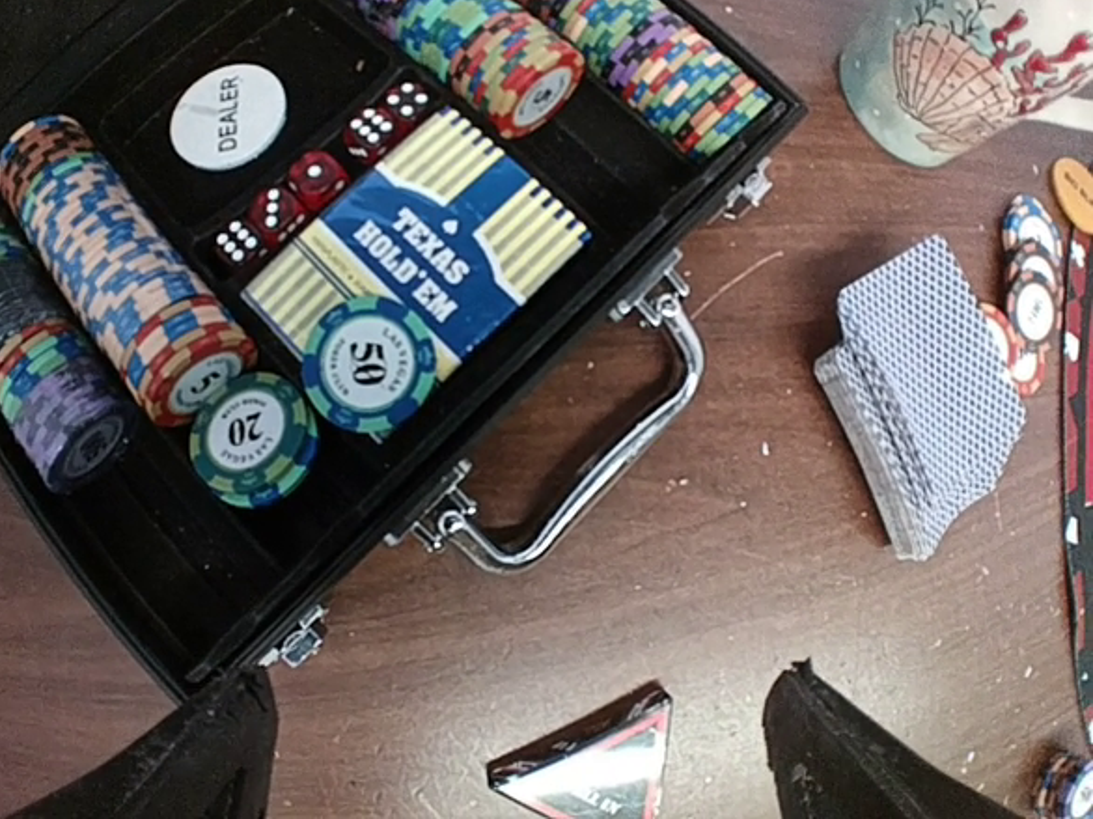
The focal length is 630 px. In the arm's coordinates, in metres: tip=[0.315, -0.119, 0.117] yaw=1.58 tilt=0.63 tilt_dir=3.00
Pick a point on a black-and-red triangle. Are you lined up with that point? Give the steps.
Black-and-red triangle: pixel (594, 773)
Going straight down, the gripper lands at: (489, 607)
Error right in the picture ≈ 0.034 m
Error up in the picture ≈ -0.060 m
Picture right, in the arm's axes = (cos(yaw), sin(yaw)) = (cos(1.58), sin(1.58)) = (-0.009, 1.000)
Picture up, in the arm's axes = (-sin(yaw), cos(yaw)) = (-1.000, -0.009)
Move = error right * picture right + error up * picture up = 0.034 * (-0.009, 1.000) + (-0.060) * (-1.000, -0.009) = (0.060, 0.035) m
Target = tip + move = (0.315, -0.119) + (0.060, 0.035) = (0.375, -0.084) m
Distance to move = sqrt(0.060^2 + 0.035^2) = 0.069 m
Lined up (within 0.02 m)? 0.069 >= 0.02, so no
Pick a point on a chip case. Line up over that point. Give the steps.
Chip case: pixel (441, 461)
Going straight down, the gripper lands at: (489, 607)
Error right in the picture ≈ -0.015 m
Error up in the picture ≈ 0.046 m
Picture right, in the arm's axes = (cos(yaw), sin(yaw)) = (cos(1.58), sin(1.58)) = (-0.009, 1.000)
Picture up, in the arm's axes = (-sin(yaw), cos(yaw)) = (-1.000, -0.009)
Move = error right * picture right + error up * picture up = -0.015 * (-0.009, 1.000) + 0.046 * (-1.000, -0.009) = (-0.046, -0.015) m
Target = tip + move = (0.315, -0.119) + (-0.046, -0.015) = (0.269, -0.134) m
Distance to move = sqrt((-0.046)^2 + (-0.015)^2) = 0.048 m
Already lined up (within 0.02 m)? 0.048 >= 0.02, so no
